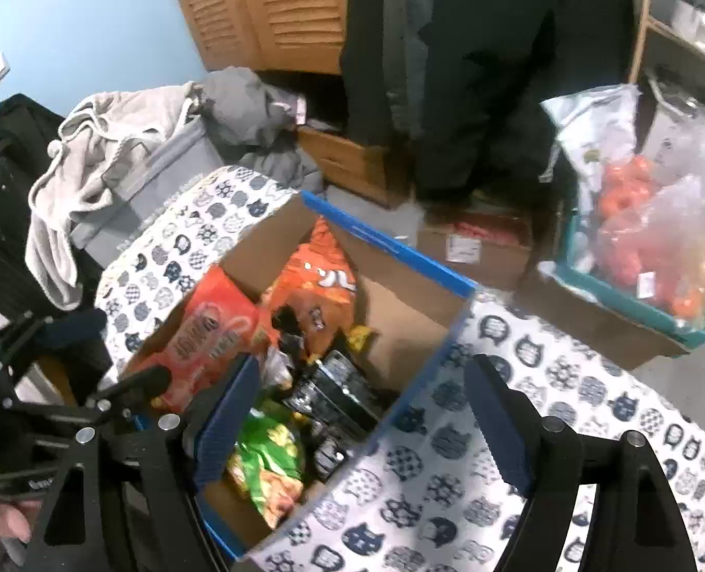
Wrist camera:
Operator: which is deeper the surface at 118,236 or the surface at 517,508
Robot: The surface at 118,236.
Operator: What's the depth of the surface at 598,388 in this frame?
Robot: 270 mm.
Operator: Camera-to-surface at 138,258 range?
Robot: 491 mm.
